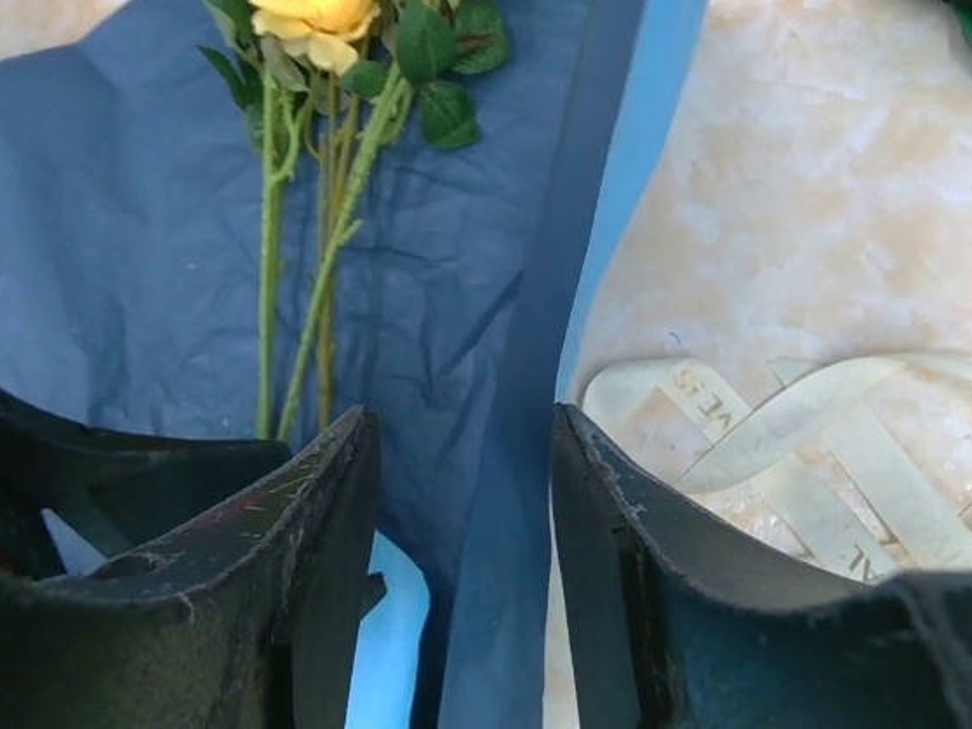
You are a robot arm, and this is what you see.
[request] If the image were spun a whole turn in its own plane, would the cream ribbon at (757,434) lie to the right or left of the yellow bloom at (317,11)?
[reply] Right
[request] From the camera's view, which side of the cream ribbon at (757,434) faces away from the yellow bloom at (317,11), left or right, so a sideways reach there won't hit the yellow bloom at (317,11)?
[reply] Right
[request] Using screen coordinates where y increases downward, is the dy needed to move a cursor from the yellow bloom at (317,11) to the cream ribbon at (757,434) positive or negative?
[reply] Positive
